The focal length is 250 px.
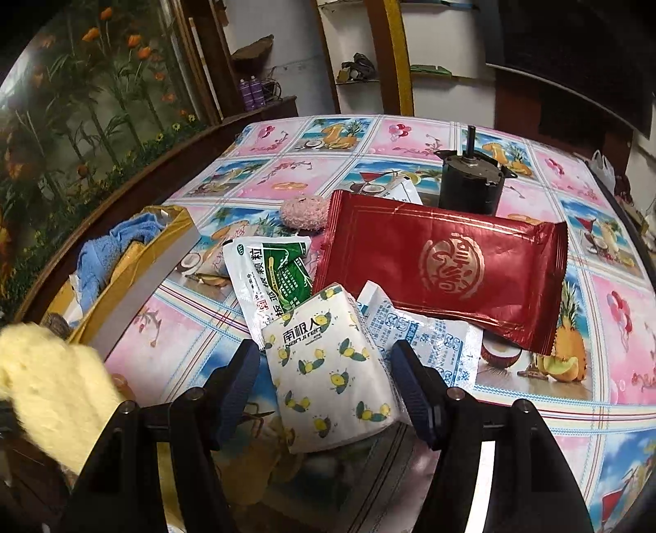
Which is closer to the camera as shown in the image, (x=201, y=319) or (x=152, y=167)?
(x=201, y=319)

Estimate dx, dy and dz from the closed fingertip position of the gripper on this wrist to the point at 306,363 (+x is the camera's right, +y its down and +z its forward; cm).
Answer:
(-1.0, 0.4, -1.3)

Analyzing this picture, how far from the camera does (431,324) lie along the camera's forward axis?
0.12 metres

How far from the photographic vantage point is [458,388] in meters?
0.08

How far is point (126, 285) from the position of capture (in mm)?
184

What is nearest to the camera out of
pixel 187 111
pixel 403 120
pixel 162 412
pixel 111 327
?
pixel 162 412

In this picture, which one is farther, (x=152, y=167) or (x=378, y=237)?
(x=152, y=167)

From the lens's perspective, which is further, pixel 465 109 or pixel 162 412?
pixel 465 109

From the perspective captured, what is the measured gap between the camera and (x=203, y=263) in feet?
0.76

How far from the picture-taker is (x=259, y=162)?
0.40m

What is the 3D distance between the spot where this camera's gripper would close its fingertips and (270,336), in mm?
33

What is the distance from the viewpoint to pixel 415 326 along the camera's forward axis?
119mm

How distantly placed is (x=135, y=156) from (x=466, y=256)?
1264 millimetres

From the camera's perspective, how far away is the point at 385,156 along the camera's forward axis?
0.33 metres

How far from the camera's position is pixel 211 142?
1099mm

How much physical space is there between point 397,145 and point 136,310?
40.9 centimetres

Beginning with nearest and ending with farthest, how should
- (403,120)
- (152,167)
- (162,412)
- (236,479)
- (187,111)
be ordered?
(162,412), (236,479), (403,120), (152,167), (187,111)

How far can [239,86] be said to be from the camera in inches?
42.45

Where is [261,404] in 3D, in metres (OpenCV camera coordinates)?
(-0.038, 0.074, 0.132)

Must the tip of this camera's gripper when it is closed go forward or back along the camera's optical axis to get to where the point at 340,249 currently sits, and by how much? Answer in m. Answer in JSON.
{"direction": "forward", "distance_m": 0.031}

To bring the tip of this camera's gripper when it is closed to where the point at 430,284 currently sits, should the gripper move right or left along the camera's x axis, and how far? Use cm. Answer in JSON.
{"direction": "right", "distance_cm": 5.7}

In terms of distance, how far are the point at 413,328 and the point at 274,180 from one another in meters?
0.29

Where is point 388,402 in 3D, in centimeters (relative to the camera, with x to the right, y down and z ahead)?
(2.5, 5.0, 9.1)

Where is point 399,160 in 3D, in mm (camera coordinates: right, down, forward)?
(104, -165, 313)

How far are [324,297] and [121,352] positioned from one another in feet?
0.67

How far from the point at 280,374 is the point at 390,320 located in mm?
63

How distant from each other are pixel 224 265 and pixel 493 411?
207 mm
